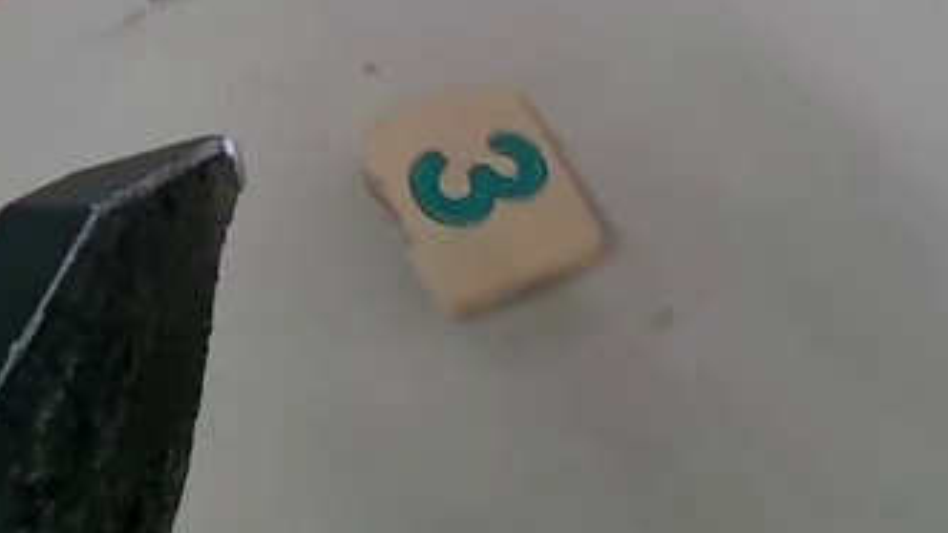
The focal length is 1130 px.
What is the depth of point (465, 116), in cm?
17.5
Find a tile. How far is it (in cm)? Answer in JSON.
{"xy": [471, 170], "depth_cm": 16.8}
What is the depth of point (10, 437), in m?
0.06
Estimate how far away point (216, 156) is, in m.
0.10
